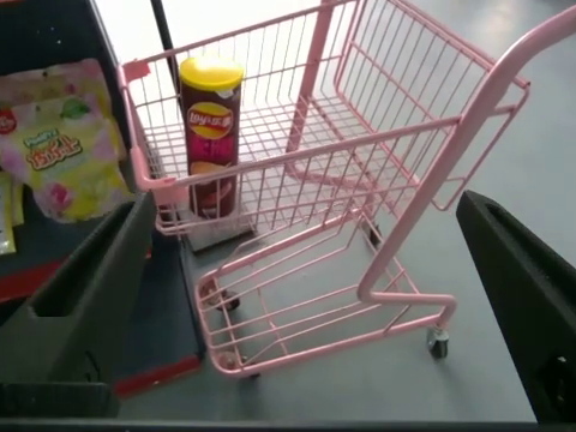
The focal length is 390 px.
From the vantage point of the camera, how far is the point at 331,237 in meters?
1.284

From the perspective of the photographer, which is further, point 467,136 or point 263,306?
point 263,306

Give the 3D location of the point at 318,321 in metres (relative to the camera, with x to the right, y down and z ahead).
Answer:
(0.083, 0.296, 1.109)

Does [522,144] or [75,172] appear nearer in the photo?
[75,172]

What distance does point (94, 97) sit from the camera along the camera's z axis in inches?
23.27

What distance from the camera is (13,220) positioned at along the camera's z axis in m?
0.659

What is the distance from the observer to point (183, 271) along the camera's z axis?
1.054 meters

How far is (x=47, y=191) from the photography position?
614 mm

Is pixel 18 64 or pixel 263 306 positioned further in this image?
pixel 263 306

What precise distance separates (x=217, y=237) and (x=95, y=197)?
0.625 m

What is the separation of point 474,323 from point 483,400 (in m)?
0.204

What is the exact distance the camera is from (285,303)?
1153 millimetres

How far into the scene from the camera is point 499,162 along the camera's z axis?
5.024 ft

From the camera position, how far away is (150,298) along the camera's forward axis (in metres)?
1.003

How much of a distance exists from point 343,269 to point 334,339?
0.235m

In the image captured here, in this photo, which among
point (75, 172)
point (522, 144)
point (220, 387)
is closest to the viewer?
point (75, 172)

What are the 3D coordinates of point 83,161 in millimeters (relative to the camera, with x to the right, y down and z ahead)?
(-324, -86, 610)

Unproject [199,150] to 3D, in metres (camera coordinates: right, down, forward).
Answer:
(-0.104, -0.076, 0.456)

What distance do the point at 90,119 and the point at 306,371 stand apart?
783 mm

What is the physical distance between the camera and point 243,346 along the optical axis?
3.391 ft

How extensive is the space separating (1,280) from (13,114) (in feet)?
0.847

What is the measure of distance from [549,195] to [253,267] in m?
1.091

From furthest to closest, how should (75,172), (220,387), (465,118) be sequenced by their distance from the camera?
(220,387) > (75,172) > (465,118)
